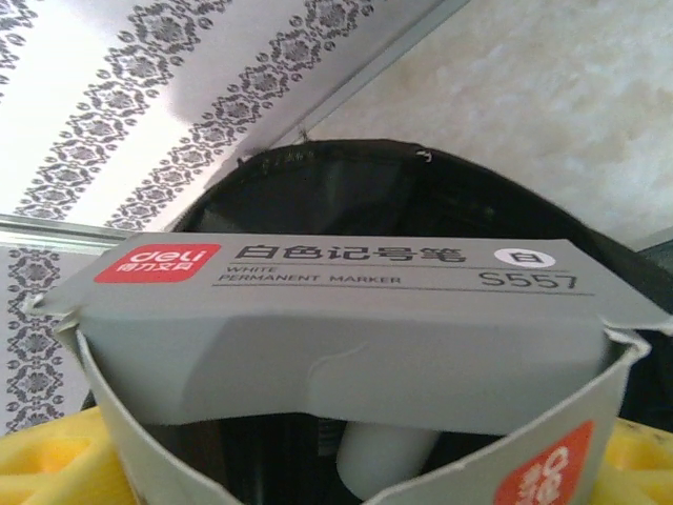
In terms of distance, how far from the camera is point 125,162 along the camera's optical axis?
601 mm

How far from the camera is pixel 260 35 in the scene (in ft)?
1.508

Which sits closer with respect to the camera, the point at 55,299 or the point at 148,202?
the point at 55,299

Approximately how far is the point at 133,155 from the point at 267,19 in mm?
286

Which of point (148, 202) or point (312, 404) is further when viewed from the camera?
point (148, 202)

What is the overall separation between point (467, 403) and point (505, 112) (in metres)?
0.394

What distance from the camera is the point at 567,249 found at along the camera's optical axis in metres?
0.080

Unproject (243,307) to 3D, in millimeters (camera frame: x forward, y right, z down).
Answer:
(63, -14, 8)

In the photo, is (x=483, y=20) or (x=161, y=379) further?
(x=483, y=20)

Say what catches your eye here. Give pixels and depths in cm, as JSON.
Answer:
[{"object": "box", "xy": [337, 317], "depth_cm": 6.2}, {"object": "white marker", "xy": [384, 458], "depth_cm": 7.4}]

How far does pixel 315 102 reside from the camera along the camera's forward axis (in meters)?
0.571

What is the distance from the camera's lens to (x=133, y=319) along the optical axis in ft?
0.205

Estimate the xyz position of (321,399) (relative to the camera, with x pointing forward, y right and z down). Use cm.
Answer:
(6.6, -0.2, 2.3)

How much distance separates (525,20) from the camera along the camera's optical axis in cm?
38.9

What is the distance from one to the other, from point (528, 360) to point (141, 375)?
0.059 m

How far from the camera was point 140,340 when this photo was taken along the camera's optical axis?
0.207 feet

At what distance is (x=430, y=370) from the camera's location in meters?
0.063
